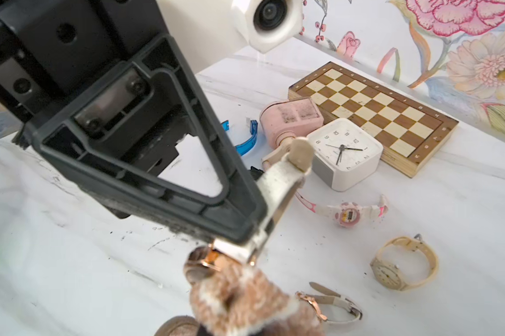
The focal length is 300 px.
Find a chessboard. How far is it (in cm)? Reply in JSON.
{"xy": [411, 129], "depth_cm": 45.8}
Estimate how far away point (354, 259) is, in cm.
36.1
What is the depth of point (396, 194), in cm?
41.7
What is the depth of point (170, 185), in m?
0.10
